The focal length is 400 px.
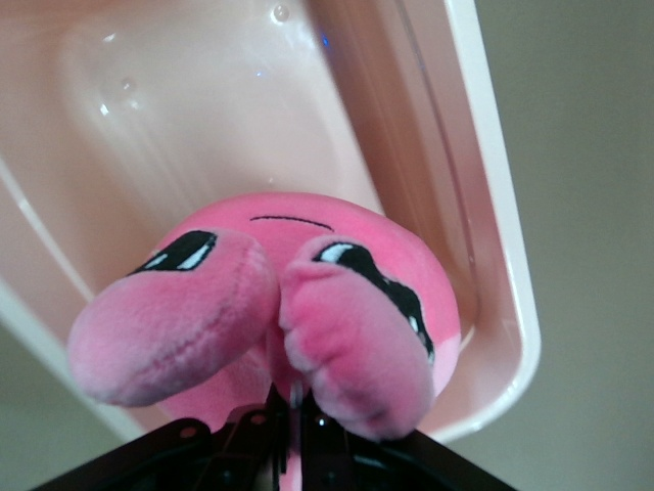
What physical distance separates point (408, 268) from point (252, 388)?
0.075 metres

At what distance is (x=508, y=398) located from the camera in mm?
242

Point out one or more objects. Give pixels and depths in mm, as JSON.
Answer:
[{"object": "box", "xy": [496, 265], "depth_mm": 213}, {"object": "toy", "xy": [275, 297], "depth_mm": 119}]

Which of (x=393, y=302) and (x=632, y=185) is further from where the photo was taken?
(x=632, y=185)

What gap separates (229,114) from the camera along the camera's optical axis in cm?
27.5

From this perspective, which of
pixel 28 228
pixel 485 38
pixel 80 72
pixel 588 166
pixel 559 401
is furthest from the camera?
pixel 559 401

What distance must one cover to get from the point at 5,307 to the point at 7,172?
3.51 inches

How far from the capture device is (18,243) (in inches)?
8.17

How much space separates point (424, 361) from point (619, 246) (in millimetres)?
380

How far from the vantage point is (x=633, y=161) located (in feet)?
1.135

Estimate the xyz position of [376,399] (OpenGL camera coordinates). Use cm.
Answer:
(1.2, -3.9, -10.1)

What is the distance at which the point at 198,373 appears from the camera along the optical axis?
10.5cm

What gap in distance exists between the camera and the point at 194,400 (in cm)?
14.9

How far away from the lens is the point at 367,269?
0.124 metres

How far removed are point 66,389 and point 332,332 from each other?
14.22 inches

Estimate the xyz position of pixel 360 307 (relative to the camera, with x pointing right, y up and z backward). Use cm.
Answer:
(0.9, -1.7, -11.2)

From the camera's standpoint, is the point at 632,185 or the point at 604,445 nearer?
the point at 632,185

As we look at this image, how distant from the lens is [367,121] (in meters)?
0.283
